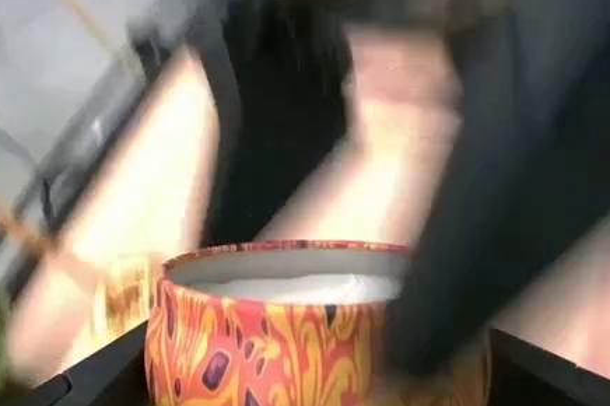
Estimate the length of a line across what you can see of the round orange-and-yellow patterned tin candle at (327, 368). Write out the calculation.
True span ≈ 5.6 cm
Edges: (146, 368), (490, 368)
Apparent span = 490 - 146 = 344 px
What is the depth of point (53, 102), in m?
2.063
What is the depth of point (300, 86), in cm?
13.1
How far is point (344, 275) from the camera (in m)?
0.100
